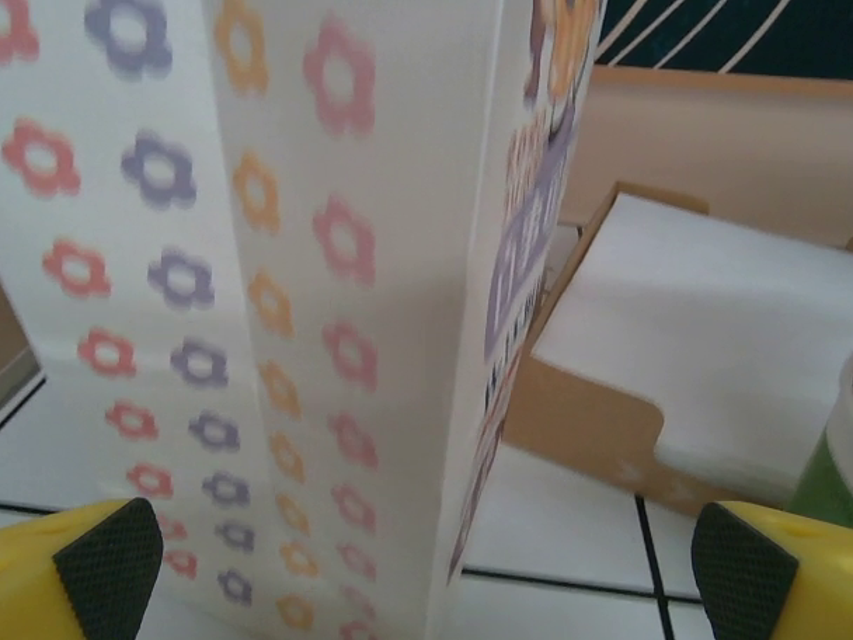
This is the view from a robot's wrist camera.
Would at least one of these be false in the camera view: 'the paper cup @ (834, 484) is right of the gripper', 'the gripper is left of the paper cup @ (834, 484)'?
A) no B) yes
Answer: A) no
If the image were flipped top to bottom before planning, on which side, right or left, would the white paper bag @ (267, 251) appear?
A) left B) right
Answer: A) left
